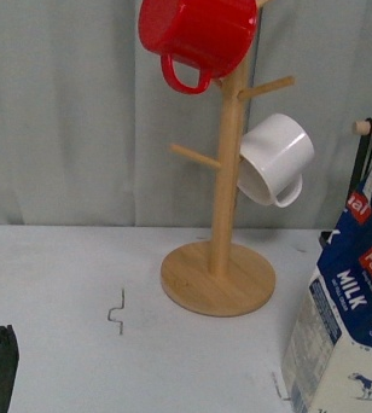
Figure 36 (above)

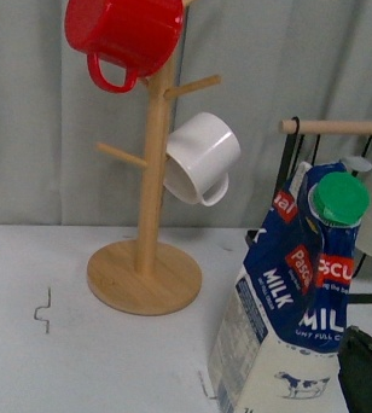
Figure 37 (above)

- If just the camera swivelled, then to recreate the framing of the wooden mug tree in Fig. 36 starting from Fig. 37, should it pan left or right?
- left
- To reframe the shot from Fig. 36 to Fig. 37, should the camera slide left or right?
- right
